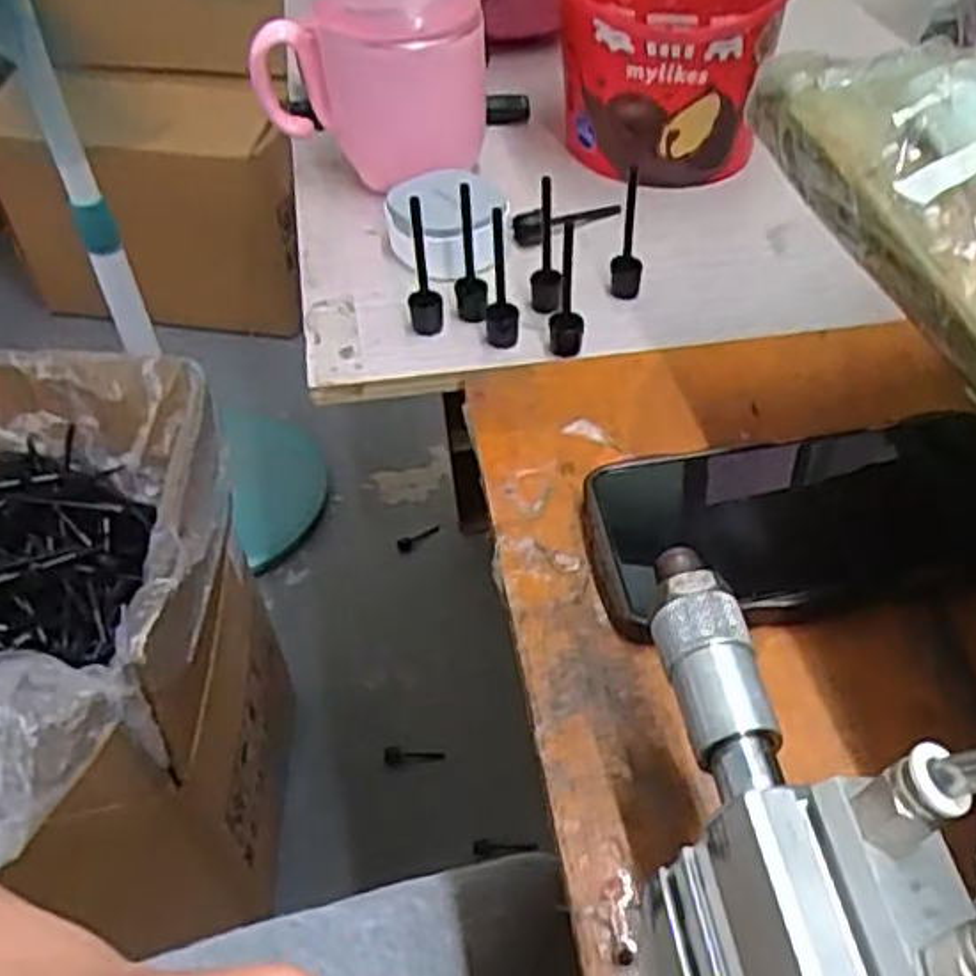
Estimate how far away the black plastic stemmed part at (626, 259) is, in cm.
46.1
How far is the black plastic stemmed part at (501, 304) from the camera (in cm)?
43.1
